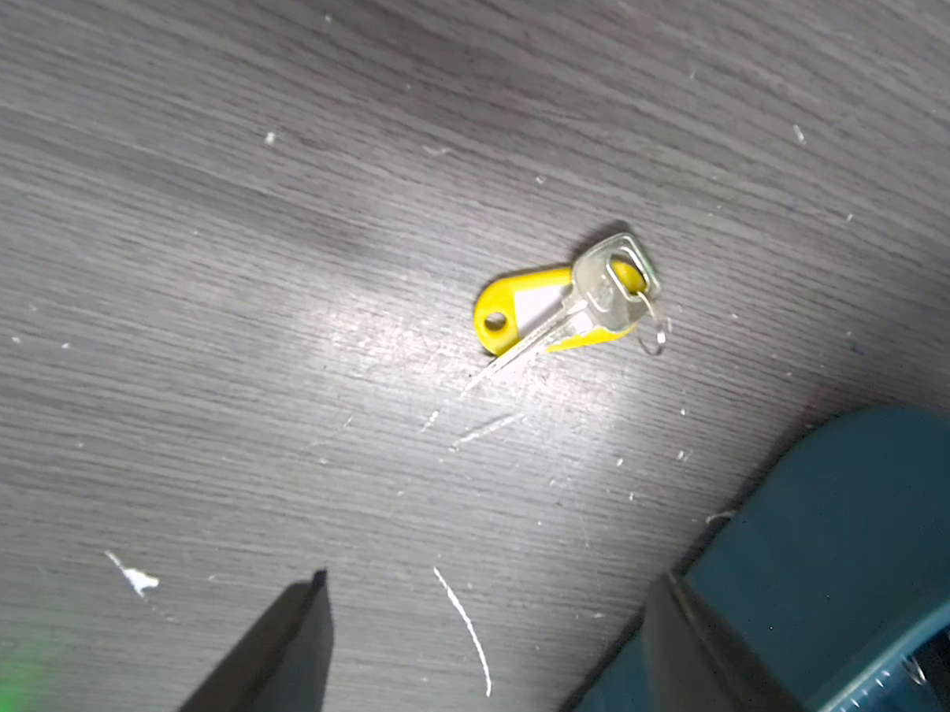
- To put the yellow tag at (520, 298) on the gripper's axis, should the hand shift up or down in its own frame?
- up
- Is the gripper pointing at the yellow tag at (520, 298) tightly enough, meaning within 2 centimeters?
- no
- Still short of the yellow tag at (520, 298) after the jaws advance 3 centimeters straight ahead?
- yes
